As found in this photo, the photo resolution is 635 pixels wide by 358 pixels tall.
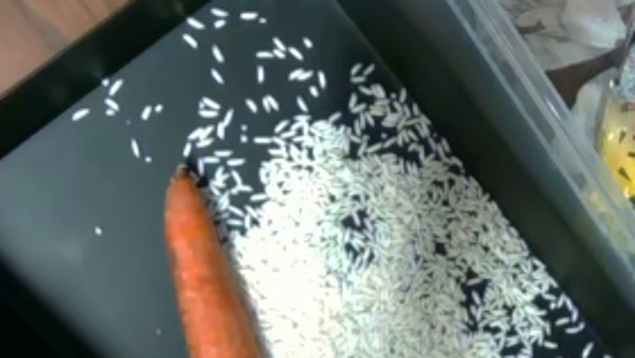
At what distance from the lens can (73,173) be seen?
0.29 meters

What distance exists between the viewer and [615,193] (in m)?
0.23

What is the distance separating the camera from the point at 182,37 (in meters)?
0.30

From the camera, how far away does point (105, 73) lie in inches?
11.49

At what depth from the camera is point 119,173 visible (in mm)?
296

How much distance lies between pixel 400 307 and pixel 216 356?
0.256ft

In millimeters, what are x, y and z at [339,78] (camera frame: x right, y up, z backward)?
(10, 41, -303)

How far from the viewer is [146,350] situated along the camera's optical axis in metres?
0.30

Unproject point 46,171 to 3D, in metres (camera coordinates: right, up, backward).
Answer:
(-0.098, 0.003, -0.294)

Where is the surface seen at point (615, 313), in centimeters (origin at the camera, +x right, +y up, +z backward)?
(13.5, -6.1, -31.6)

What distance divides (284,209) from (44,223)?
0.09 meters

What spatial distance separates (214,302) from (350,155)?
0.257ft

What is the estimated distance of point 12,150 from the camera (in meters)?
0.29

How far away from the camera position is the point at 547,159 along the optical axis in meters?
0.26

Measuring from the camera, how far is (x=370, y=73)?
30.4 cm

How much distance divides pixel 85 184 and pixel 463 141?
149mm

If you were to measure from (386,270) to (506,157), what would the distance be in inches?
2.75

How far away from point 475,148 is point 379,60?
2.16 inches
